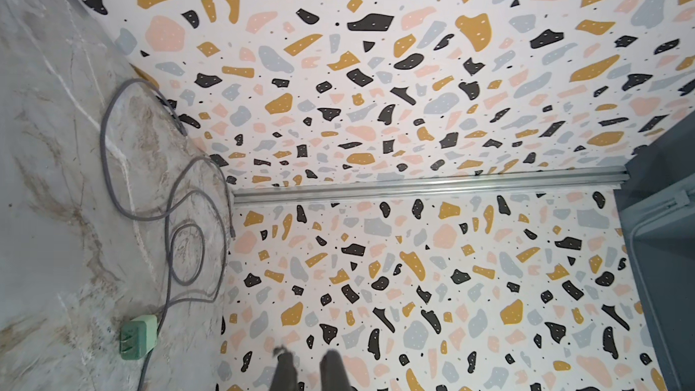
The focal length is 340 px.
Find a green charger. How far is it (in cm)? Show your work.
Location: (138, 331)
Edges: (120, 337), (156, 337)
Size in pixels = 156 − 120 = 36 px
True size ≈ 4.4 cm
Distance = focal length × true size ÷ size in pixels = 340 × 4.4 ÷ 36 = 41.6 cm
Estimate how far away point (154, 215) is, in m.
0.514
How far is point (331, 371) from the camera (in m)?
0.085
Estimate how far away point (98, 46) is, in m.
0.415
